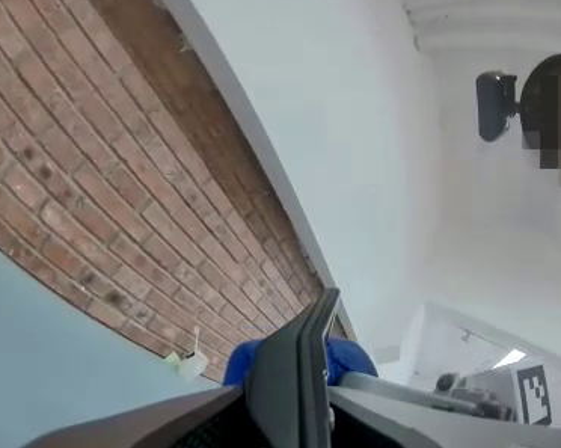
Query: Depth estimate for the point at (466, 131), please.
(A) 147 mm
(B) 683 mm
(C) 1469 mm
(D) 317 mm
Result: (C) 1469 mm
Query: Camera distance of the point at (214, 189)?
(A) 694 mm
(B) 1002 mm
(C) 1447 mm
(D) 2089 mm
Result: (A) 694 mm
Query: Which is at a greater distance from the camera, the point at (73, 279) or the point at (382, 243)?
(A) the point at (73, 279)
(B) the point at (382, 243)
Result: (B) the point at (382, 243)
Query: Guess how far the point at (83, 326) is from the lens.
(A) 413 mm
(B) 267 mm
(C) 640 mm
Result: (A) 413 mm
Query: Let me know the depth of the point at (442, 130).
(A) 734 mm
(B) 1613 mm
(C) 7799 mm
(D) 3547 mm
Result: (B) 1613 mm
Query: Give me the depth of the point at (320, 106).
(A) 1354 mm
(B) 728 mm
Result: (B) 728 mm
Query: distance the point at (466, 131) and the point at (442, 130)
(A) 191 mm
(B) 100 mm
(C) 364 mm
(D) 53 mm
Result: (A) 191 mm
Query: how far the point at (320, 106) from the point at (83, 326)
(A) 641 mm
(B) 921 mm
(C) 446 mm
(D) 1324 mm
Result: (B) 921 mm
